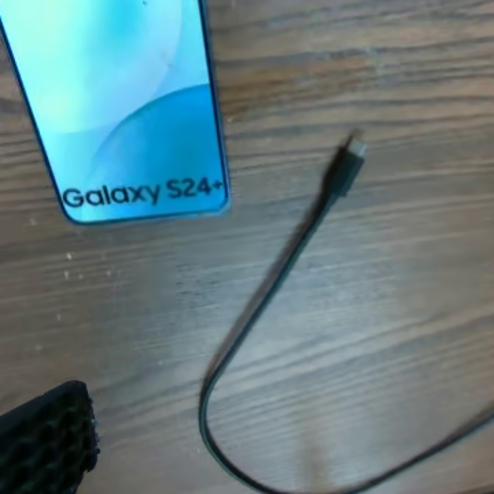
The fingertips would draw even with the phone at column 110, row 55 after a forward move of 11 cm.
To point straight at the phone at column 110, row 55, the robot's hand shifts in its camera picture up.
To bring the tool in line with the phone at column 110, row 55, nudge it left.
